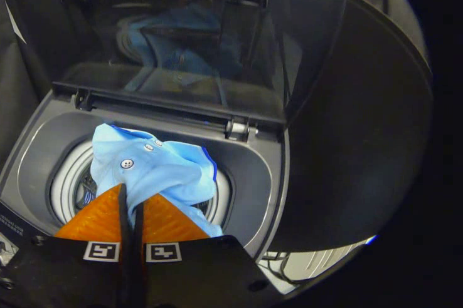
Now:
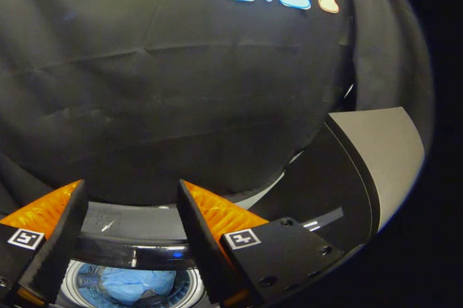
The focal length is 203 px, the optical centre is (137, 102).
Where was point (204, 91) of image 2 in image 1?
hidden
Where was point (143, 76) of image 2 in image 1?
out of view
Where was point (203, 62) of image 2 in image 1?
out of view
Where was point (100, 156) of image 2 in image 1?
hidden
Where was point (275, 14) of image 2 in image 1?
out of view
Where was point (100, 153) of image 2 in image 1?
hidden
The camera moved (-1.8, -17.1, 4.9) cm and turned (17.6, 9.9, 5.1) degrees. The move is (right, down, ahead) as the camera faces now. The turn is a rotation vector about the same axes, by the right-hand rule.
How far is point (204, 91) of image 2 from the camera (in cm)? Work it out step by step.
In image 1: hidden, so can't triangulate
Depth ≈ 65.9 cm
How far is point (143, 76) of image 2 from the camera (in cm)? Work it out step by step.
In image 1: out of view, so can't triangulate
Depth ≈ 62.3 cm
